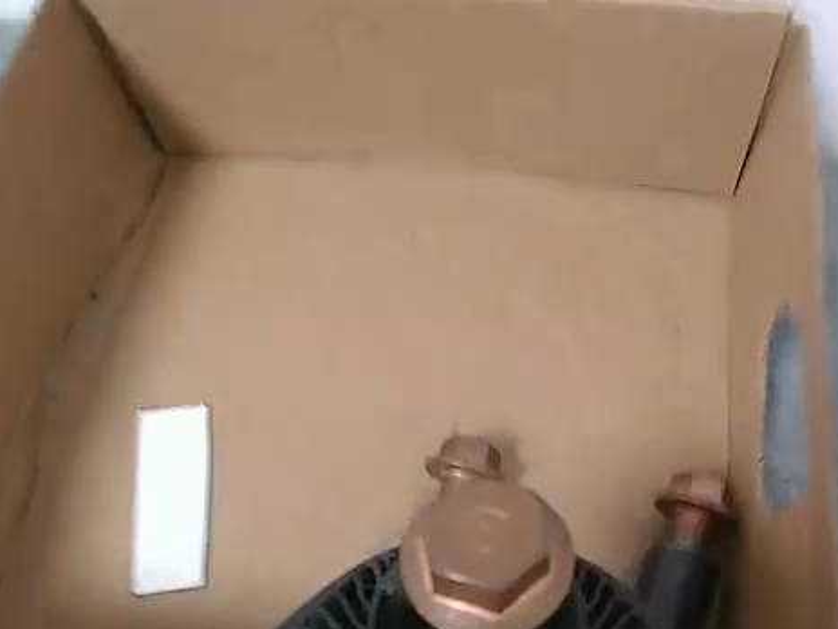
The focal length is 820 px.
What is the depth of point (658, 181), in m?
0.27
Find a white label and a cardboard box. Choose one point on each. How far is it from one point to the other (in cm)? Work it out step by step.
White label: at (168, 497), depth: about 22.1 cm
Cardboard box: at (394, 109), depth: about 25.1 cm
Difference across the image: about 12.9 cm
Depth difference = 25.1 - 22.1 = 3.0 cm
Total distance = sqrt(difference across the image^2 + depth difference^2) = sqrt(12.9^2 + 3.0^2) = 13.2 cm
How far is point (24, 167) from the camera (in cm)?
21.2
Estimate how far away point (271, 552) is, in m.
0.21
